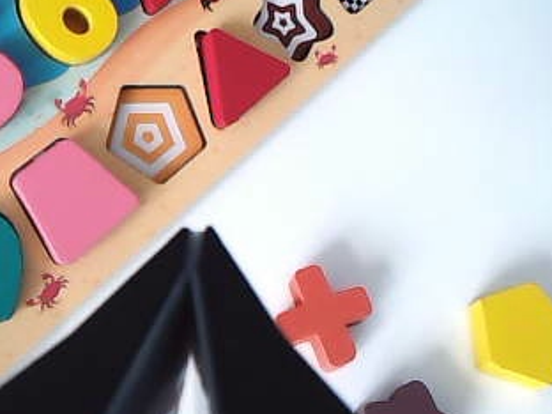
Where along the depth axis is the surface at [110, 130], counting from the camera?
about 29.1 centimeters
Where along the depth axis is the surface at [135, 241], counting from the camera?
about 28.8 centimeters
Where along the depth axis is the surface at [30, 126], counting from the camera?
about 27.8 centimeters
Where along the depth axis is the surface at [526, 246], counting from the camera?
about 33.4 centimeters
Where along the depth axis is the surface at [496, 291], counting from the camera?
about 32.4 centimeters
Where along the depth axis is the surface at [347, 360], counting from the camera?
about 29.2 centimeters
